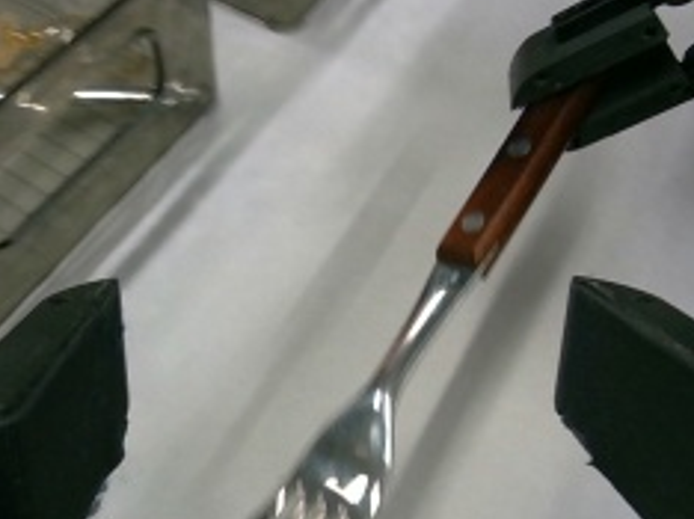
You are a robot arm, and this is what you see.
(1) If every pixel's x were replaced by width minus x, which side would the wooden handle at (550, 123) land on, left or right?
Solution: left
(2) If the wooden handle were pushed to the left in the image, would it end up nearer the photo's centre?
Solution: yes
